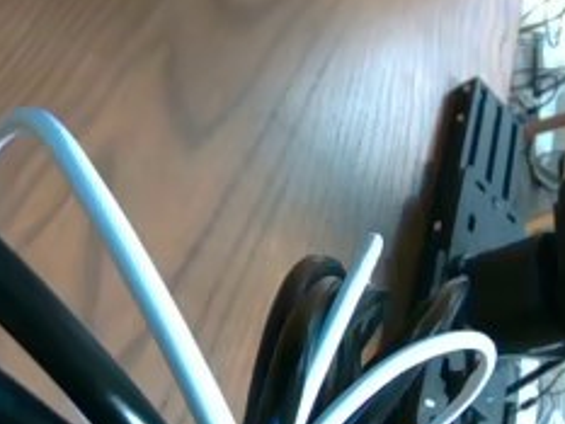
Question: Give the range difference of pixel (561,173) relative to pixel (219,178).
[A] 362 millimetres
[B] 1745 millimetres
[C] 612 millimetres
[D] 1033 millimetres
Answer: [B] 1745 millimetres

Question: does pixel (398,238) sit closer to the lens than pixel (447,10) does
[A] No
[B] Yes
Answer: [B] Yes

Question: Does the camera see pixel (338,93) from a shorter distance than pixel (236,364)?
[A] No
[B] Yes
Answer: [A] No

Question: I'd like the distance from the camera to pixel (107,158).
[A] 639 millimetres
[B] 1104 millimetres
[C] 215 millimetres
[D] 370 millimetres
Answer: [D] 370 millimetres

